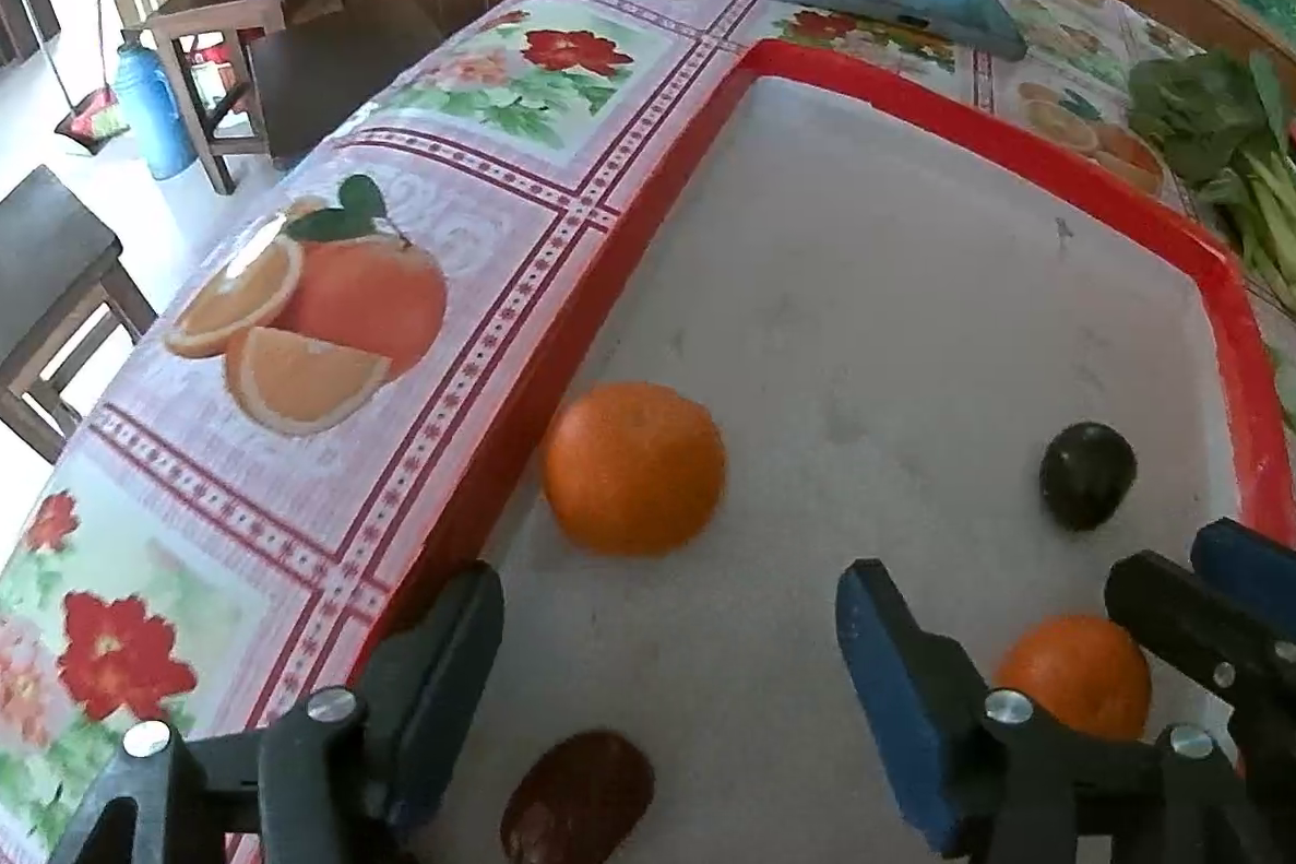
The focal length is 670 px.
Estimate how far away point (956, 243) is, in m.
0.202
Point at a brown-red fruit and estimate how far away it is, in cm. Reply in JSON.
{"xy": [577, 806], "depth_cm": 9.8}
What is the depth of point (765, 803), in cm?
11.4
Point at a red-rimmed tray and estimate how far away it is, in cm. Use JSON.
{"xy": [1213, 258], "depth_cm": 18.5}
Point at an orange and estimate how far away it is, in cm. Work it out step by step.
Location: (634, 468)
Edge pixels: (539, 469), (726, 469)
Apparent size = 726 − 539 = 187 px
Actual size ≈ 3.6 cm
Depth = focal length × actual size ÷ apparent size = 670 × 3.6 ÷ 187 = 12.9 cm
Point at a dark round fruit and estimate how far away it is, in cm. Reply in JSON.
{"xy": [1088, 473], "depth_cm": 13.9}
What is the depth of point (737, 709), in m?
0.124
